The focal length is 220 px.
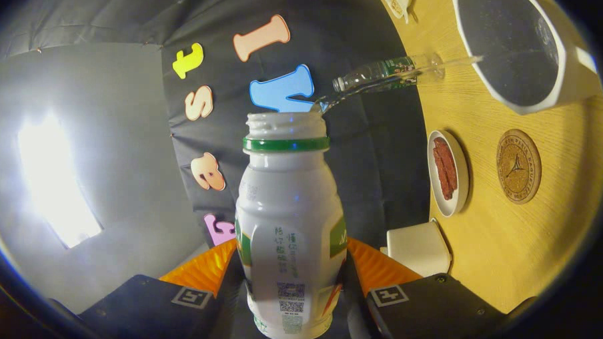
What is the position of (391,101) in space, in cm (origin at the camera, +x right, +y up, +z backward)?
(31.2, 26.2, -67.6)

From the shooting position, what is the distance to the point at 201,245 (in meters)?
1.808

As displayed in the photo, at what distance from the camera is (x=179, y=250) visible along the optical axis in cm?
160.3

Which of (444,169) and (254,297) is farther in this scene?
(444,169)

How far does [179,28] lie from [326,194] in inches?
47.08

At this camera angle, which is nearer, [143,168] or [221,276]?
[221,276]

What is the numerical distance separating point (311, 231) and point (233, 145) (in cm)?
95.9

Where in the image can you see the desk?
(501, 255)

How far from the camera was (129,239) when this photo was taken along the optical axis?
116.4cm

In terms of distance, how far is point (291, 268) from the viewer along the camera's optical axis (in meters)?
0.090

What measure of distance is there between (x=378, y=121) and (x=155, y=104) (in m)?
1.437

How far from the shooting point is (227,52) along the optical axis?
78.8 centimetres

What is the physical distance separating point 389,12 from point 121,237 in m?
2.083

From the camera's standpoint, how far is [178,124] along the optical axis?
1073 millimetres

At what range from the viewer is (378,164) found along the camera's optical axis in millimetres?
770

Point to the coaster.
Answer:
(519, 166)

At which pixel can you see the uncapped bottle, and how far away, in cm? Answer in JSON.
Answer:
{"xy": [289, 236], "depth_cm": 8.5}

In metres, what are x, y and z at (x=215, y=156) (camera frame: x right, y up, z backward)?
(-0.433, 0.068, -1.047)

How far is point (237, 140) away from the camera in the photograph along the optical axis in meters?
0.960

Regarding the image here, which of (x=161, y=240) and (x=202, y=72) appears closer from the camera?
(x=202, y=72)
